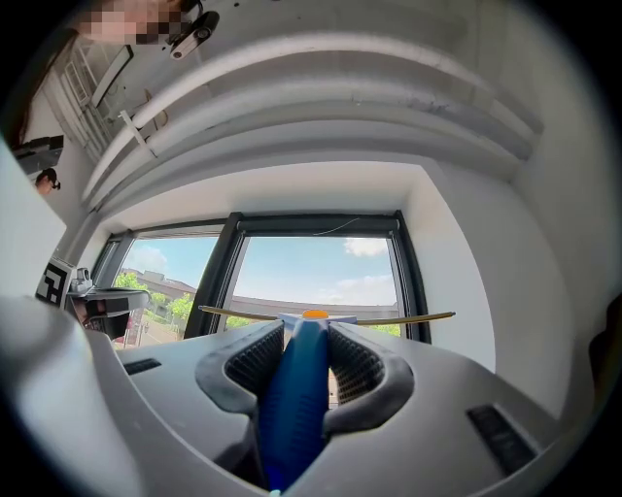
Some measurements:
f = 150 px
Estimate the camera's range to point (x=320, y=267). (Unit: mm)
716
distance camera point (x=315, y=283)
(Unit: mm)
682
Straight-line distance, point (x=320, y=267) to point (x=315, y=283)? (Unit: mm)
87
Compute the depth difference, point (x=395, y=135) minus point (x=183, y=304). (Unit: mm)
-204
